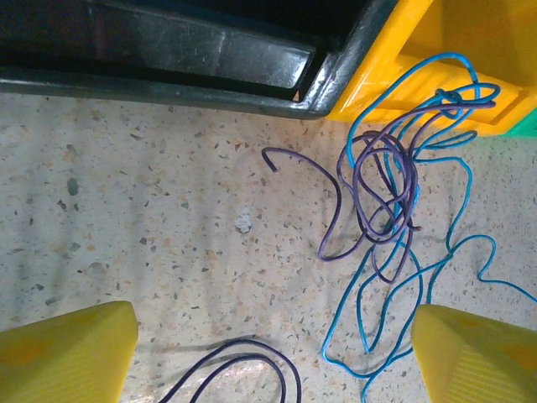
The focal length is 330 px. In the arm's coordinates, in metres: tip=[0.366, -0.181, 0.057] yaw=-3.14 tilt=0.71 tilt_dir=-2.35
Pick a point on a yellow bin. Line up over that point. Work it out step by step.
Yellow bin: pixel (492, 31)
Going straight down, the gripper lands at: (216, 286)
Error right in the image ≈ 0.142 m
Error up in the image ≈ 0.126 m
Image right, in the arm's axes = (cos(yaw), sin(yaw)) = (cos(-3.14), sin(-3.14)) = (-1.000, -0.002)
Image up, in the arm's axes = (-sin(yaw), cos(yaw)) = (0.002, -1.000)
Move = error right * image right + error up * image up = 0.142 * (-1.000, -0.002) + 0.126 * (0.002, -1.000) = (-0.142, -0.126) m
New position = tip + move = (0.366, -0.181) + (-0.142, -0.126) = (0.224, -0.307) m
Length of the move = sqrt((-0.142)^2 + (-0.126)^2) = 0.190 m
Already lined up (within 0.02 m)? 0.190 >= 0.02, so no
